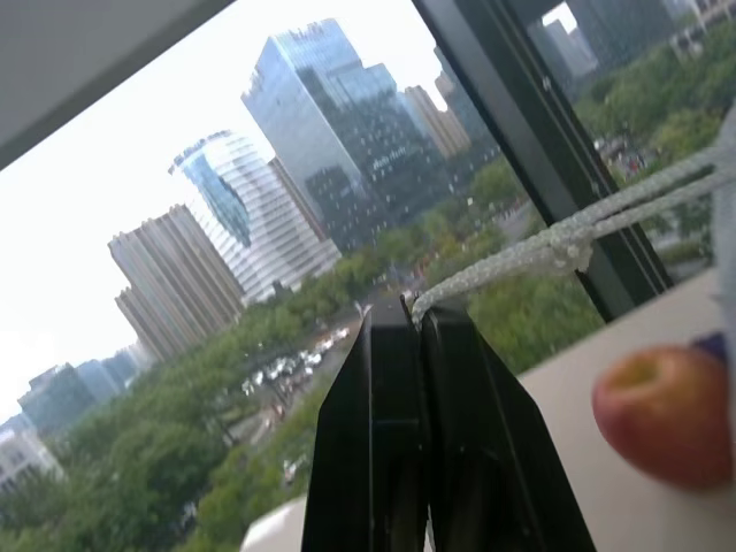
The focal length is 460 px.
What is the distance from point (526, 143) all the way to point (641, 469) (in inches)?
28.71

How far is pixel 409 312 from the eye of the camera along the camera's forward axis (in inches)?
3.41

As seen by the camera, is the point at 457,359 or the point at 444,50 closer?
the point at 457,359

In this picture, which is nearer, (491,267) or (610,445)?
(491,267)

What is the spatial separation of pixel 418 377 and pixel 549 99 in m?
0.900

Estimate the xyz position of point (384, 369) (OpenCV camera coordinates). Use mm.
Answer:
(3, 14, 70)

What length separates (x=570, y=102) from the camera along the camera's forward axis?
2.784ft

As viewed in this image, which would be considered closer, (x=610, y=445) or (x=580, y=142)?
(x=610, y=445)

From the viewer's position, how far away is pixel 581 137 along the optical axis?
0.848 m

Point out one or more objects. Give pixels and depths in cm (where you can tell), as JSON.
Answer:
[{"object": "apple", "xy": [665, 414], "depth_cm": 24.1}, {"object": "cord", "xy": [551, 244]}]

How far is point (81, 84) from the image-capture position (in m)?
0.838

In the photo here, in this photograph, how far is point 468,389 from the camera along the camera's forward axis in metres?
0.066

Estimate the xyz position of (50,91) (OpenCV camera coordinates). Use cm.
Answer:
(-59.6, -35.0, 83.4)

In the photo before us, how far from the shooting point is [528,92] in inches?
32.68

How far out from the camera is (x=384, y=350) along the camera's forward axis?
0.073 metres

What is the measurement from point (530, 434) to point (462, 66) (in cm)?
90.6

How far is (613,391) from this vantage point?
253 millimetres

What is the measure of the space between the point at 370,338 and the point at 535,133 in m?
0.884
